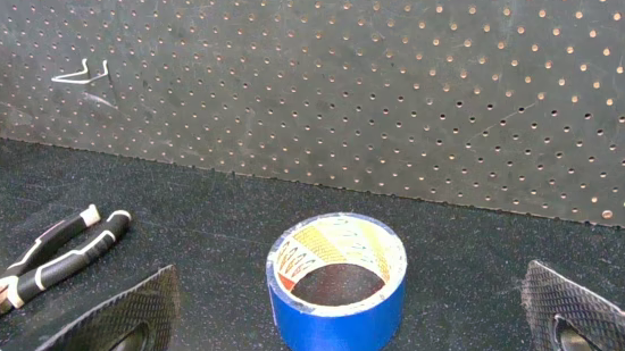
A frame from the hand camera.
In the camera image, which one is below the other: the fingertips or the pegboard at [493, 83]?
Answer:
The fingertips.
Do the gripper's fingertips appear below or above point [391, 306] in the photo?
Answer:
Above.
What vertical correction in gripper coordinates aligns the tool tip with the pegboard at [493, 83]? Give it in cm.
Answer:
Down by 2.1 cm.
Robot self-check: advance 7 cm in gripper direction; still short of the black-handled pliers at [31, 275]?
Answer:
Yes.
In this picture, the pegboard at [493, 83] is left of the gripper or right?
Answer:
Right.
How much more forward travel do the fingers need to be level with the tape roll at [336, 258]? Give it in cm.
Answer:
Roughly 14.9 cm.
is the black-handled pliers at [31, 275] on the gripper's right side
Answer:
No.
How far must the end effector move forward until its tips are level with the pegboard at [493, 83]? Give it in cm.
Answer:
Roughly 23.0 cm.
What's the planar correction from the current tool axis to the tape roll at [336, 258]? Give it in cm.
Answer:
Left by 1.5 cm, down by 14.0 cm.
